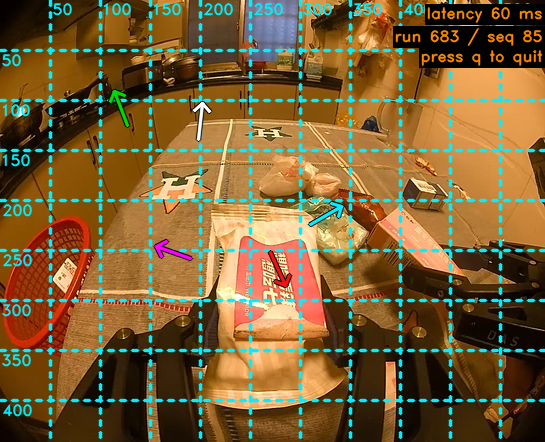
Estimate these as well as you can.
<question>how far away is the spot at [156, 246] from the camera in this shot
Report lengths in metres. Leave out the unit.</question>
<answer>0.19</answer>
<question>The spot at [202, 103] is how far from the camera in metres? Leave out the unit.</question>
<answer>1.26</answer>
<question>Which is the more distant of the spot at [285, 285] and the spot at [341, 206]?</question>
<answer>spot at [341, 206]</answer>
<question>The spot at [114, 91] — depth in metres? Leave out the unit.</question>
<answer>1.09</answer>
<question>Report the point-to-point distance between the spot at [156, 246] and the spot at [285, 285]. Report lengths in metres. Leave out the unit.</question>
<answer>0.15</answer>
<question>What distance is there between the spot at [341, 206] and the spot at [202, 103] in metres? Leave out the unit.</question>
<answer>1.45</answer>
